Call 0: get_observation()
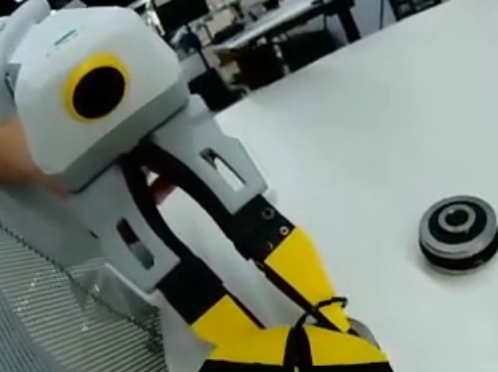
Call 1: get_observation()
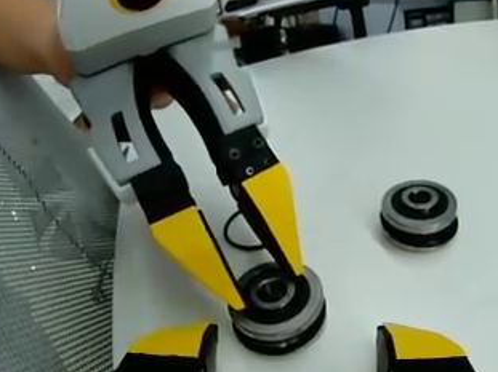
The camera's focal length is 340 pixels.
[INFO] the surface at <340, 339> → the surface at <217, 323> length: 0.059 meters
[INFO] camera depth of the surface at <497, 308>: 0.114 meters
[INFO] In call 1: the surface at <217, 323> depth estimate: 0.156 meters
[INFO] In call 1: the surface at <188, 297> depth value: 0.173 meters
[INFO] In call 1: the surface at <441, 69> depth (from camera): 0.391 meters
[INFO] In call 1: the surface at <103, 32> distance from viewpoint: 0.124 meters
